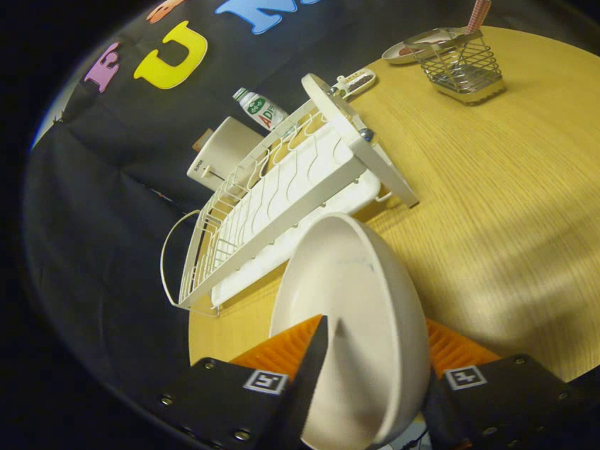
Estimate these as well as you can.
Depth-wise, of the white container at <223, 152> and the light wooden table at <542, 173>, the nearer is the light wooden table.
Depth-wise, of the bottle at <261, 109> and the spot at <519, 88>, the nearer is the spot at <519, 88>.
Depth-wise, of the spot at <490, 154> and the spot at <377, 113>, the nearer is the spot at <490, 154>.
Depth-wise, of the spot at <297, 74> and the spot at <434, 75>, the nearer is the spot at <434, 75>.
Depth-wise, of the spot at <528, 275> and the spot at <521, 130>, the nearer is the spot at <528, 275>.
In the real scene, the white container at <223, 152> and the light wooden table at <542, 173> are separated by 51.0 cm, point to point.
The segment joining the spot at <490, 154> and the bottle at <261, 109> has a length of 45.2 cm.
